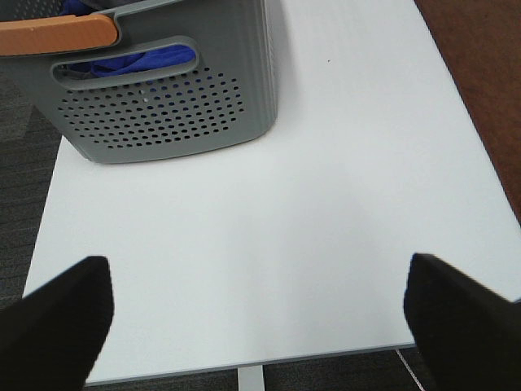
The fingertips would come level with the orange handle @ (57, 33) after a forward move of 207 mm.
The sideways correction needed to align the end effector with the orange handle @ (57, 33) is 141 mm to the left.
